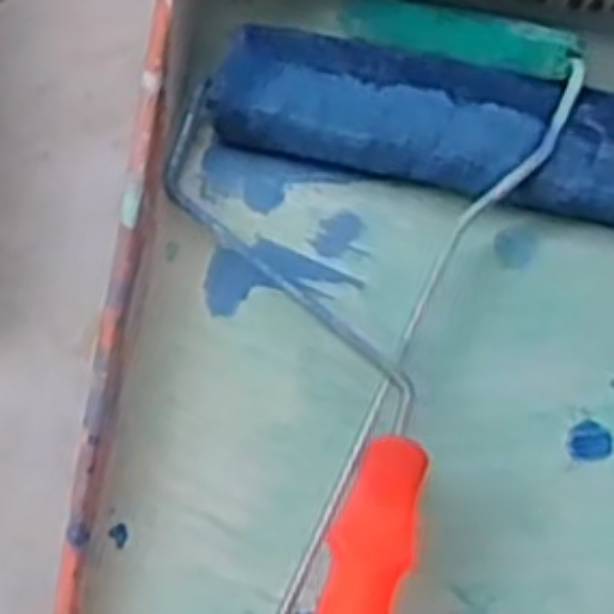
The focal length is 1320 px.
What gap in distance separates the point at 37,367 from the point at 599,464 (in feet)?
0.84

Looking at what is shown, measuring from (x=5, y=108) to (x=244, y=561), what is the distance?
0.794 feet

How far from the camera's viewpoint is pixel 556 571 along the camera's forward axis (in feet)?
1.90

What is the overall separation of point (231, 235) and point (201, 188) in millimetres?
27

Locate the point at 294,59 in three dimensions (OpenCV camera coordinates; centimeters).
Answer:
(-0.6, -10.9, 57.9)

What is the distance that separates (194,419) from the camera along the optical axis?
0.58 m

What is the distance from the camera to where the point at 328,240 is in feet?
1.95

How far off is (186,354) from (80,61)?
0.504 ft

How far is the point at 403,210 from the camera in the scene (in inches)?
23.54

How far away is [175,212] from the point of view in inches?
23.39

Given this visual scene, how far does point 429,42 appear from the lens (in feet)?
1.95

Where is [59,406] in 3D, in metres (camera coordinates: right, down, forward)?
(-0.116, 0.047, 0.611)

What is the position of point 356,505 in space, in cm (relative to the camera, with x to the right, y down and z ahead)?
(1.9, 7.9, 52.6)

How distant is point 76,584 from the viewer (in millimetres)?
555

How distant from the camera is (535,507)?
0.58 meters

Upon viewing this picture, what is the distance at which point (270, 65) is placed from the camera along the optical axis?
0.58m

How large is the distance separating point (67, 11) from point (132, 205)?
128 millimetres

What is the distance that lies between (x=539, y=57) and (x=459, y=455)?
0.576 ft
